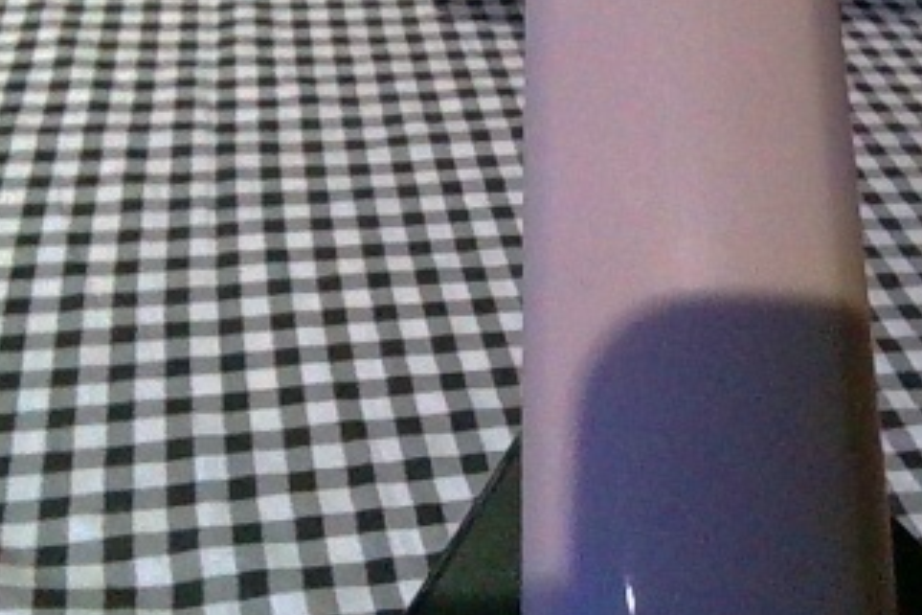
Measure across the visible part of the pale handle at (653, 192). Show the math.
Actual size ≈ 2.3 cm
Edges: (525, 197), (855, 185)
Size in pixels = √((855 - 525)² + (197 - 185)²) = 330 px
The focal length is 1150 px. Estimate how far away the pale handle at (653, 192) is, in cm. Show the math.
Distance = focal length × actual size / size in pixels = 1150 × 2.3 / 330 = 8.0 cm
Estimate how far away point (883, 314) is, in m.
0.52
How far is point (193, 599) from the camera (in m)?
0.37
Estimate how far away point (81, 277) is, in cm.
48.6
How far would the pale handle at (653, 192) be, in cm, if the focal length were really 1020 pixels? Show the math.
Distance = focal length × actual size / size in pixels = 1020 × 2.3 / 330 = 7.1 cm
